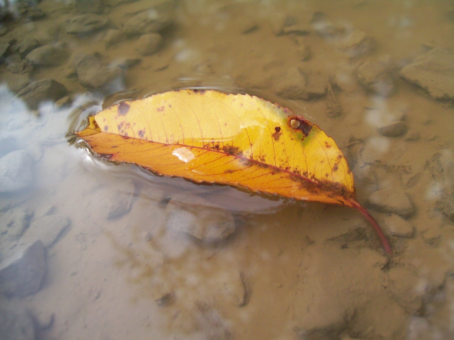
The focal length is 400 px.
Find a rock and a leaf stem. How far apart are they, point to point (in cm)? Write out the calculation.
Rock: pixel (199, 218), depth: about 11.0 cm
Leaf stem: pixel (375, 226), depth: about 10.3 cm
Offset across the image: about 4.6 cm
Depth offset = 11.0 - 10.3 = 0.7 cm
Straight-line distance = sqrt(offset across the image^2 + depth offset^2) = sqrt(4.6^2 + 0.7^2) = 4.7 cm
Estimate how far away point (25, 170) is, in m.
0.126
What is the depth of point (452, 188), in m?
0.110
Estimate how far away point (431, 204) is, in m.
0.110
